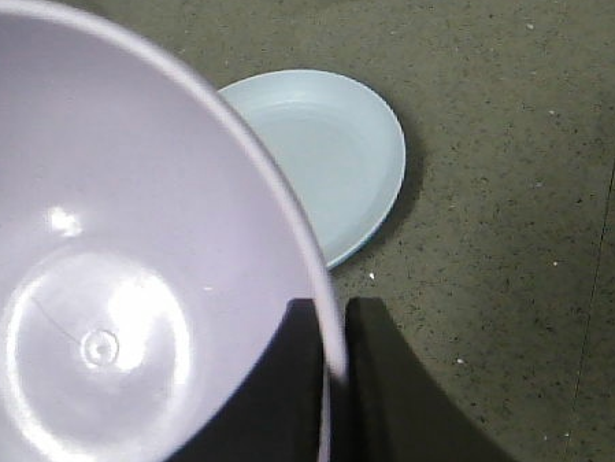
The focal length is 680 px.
Q1. From the camera's viewpoint, is the point at [436, 273] closer in than the round matte lavender-purple plastic bowl @ [78, 283]?
A1. No

Q2. Which is the closer of the two, the point at [378, 158] or the point at [43, 37]?
A2. The point at [43, 37]

Q3. Which one is farther, camera-wise: the point at [588, 318] or the point at [36, 141]?
A3. The point at [588, 318]

Q4. Now determine: the point at [282, 117] or the point at [62, 100], which is farther from the camera?
A4. The point at [282, 117]

